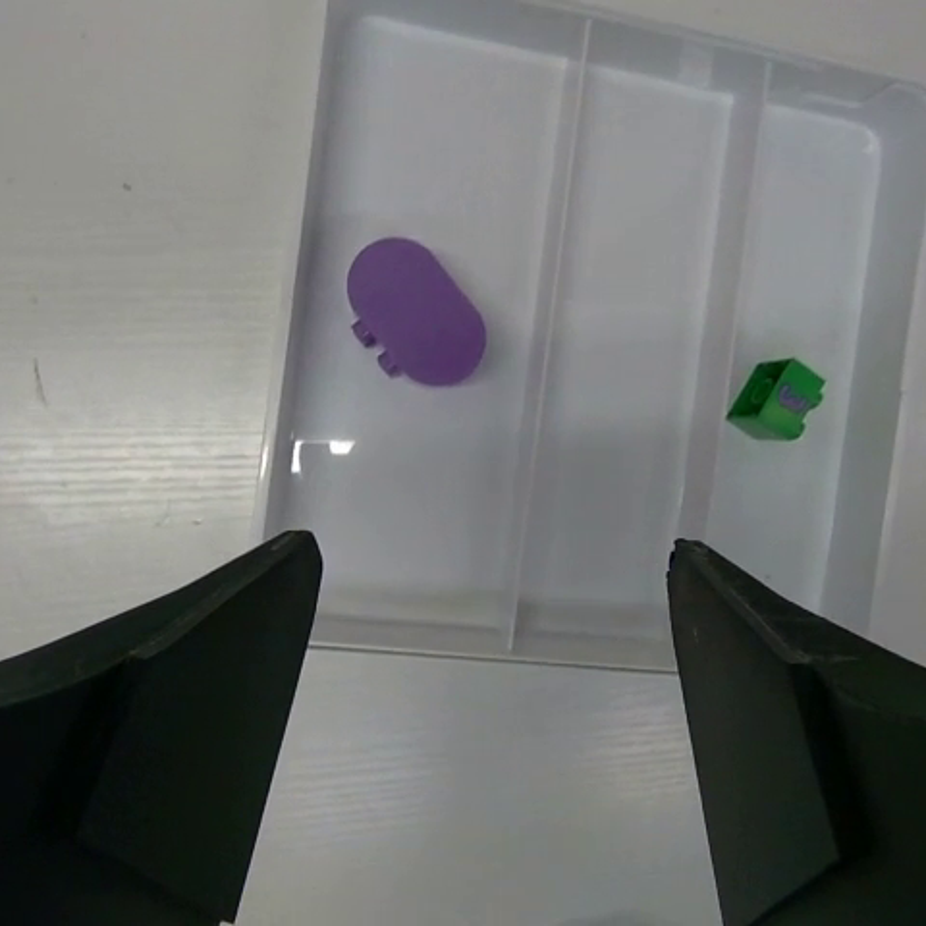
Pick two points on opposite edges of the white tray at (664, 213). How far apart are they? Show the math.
Physical size ≈ 27.1 cm
Edges: (293, 305), (900, 389)
Apparent size = √((900 − 293)² + (389 − 305)²) = 613 px
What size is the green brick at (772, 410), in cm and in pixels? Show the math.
Physical size ≈ 3.7 cm
Edges: (756, 437), (801, 362)
Apparent size = √((801 − 756)² + (437 − 362)²) = 87 px
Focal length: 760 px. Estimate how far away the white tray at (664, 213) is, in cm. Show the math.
Depth = focal length × physical size / apparent size = 760 × 27.1 / 613 = 33.6 cm
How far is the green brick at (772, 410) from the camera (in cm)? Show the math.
Depth = focal length × physical size / apparent size = 760 × 3.7 / 87 = 32.3 cm
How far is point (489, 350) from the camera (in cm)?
33.4
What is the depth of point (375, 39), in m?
0.32
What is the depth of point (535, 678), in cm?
34.9
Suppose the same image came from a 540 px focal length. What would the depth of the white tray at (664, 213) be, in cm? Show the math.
Depth = focal length × physical size / apparent size = 540 × 27.1 / 613 = 23.9 cm
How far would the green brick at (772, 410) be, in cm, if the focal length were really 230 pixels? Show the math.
Depth = focal length × physical size / apparent size = 230 × 3.7 / 87 = 9.8 cm
